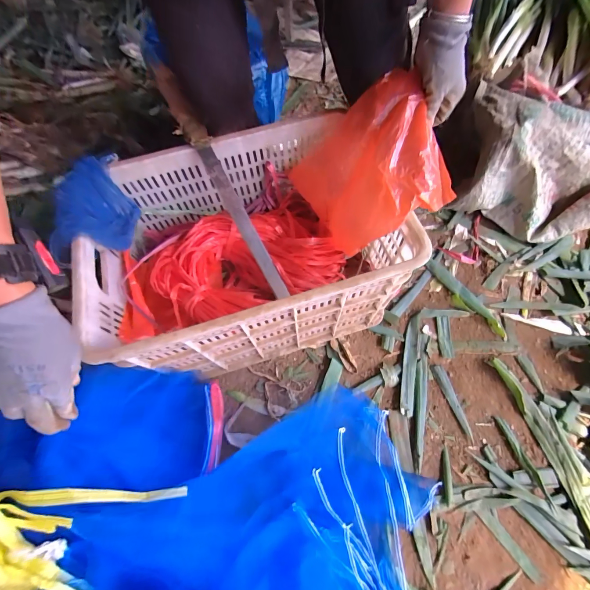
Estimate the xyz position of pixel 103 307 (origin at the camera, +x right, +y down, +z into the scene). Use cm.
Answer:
(-30.1, 2.0, 48.1)

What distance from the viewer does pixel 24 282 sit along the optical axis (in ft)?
0.934

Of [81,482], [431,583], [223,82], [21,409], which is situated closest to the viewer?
[21,409]

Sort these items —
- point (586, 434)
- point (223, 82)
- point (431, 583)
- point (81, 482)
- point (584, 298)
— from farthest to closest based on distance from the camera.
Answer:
point (584, 298) > point (586, 434) > point (431, 583) > point (223, 82) > point (81, 482)

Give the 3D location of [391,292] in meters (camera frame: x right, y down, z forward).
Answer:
(0.169, -0.005, 0.534)

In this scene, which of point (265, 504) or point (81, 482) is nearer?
point (81, 482)

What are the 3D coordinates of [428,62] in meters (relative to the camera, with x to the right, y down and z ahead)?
(0.177, -0.309, 0.405)

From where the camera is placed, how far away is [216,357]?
581 millimetres

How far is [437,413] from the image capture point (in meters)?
0.645

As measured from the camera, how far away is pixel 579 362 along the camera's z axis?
2.125 feet

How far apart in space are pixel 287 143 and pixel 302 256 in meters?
0.223

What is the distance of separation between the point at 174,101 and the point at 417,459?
2.603 ft

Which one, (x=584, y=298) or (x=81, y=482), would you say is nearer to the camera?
(x=81, y=482)

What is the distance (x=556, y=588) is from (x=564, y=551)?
0.059 meters

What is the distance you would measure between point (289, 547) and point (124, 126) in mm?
1194

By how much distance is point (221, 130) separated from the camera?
1.681 ft

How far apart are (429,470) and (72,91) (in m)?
1.462

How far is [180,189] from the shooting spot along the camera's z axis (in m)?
0.612

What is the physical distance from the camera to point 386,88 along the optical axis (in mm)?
451

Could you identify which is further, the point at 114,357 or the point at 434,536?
the point at 434,536

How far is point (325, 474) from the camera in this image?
54.2 cm

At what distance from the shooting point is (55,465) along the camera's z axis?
1.165 ft

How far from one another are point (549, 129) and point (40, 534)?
113.5 cm
